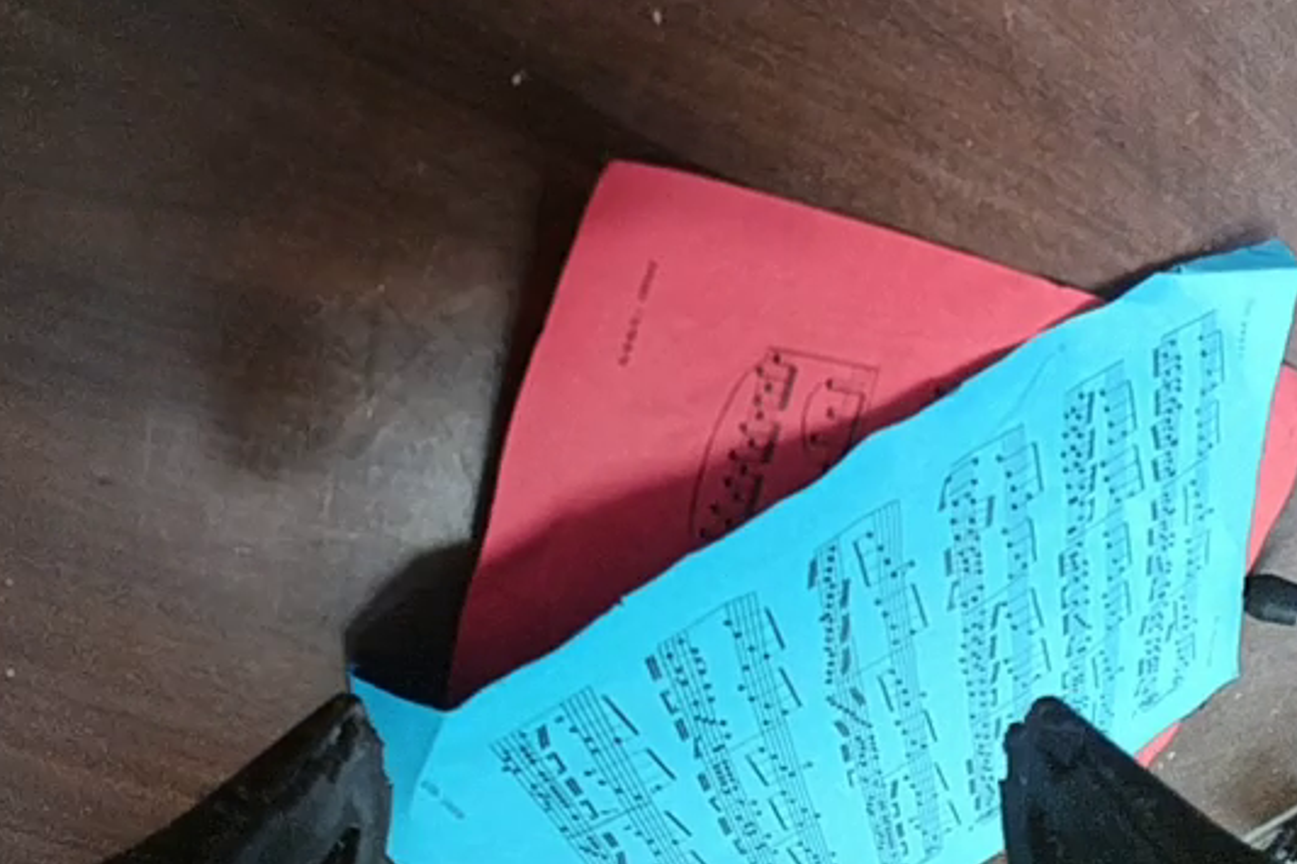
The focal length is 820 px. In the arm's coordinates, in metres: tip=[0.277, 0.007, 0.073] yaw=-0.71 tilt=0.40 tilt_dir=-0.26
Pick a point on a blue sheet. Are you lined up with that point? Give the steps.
Blue sheet: pixel (789, 716)
Going straight down, the gripper lands at: (573, 524)
Gap right in the image ≈ 0.052 m
Gap up in the image ≈ -0.068 m
Image right, in the arm's axes = (cos(yaw), sin(yaw)) = (cos(-0.71), sin(-0.71)) = (0.758, -0.652)
Image up, in the arm's axes = (-sin(yaw), cos(yaw)) = (0.652, 0.758)
Move = gap right × image right + gap up × image up = 0.052 × (0.758, -0.652) + (-0.068) × (0.652, 0.758) = (-0.005, -0.085) m
Target = tip + move = (0.277, 0.007) + (-0.005, -0.085) = (0.272, -0.078) m
Length of the move = √((-0.005)² + (-0.085)²) = 0.085 m
Lined up (within 0.02 m)? 0.085 ≥ 0.02, so no
